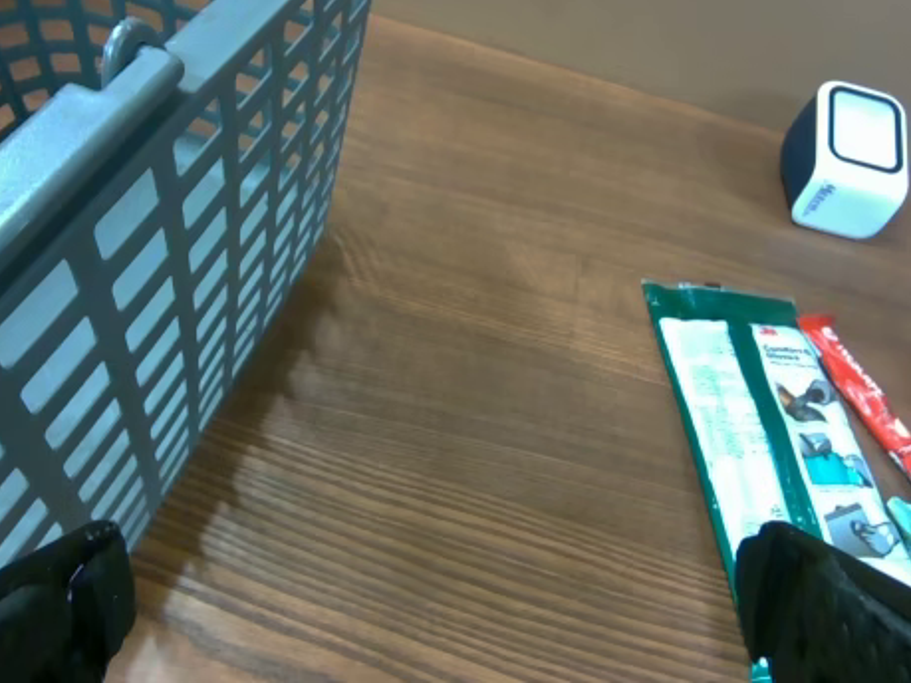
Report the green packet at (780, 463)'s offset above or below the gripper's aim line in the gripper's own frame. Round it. The TCP, moving up or down in the gripper frame to center on the green packet at (780, 463), needs to go 0.20 m down.
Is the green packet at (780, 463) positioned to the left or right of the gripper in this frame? The side of the gripper that the green packet at (780, 463) is on is the right.
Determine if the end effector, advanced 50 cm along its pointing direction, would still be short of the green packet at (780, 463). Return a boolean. false
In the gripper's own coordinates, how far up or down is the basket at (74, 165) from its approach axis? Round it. For the arm to point straight at the basket at (74, 165), its up/down shift in the end effector's frame is 0.04 m up.
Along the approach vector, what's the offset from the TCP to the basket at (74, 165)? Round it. Ignoring sideways offset, the basket at (74, 165) is ahead of the fingertips along the gripper's pointing direction by 0.06 m.
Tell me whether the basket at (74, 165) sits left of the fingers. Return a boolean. true
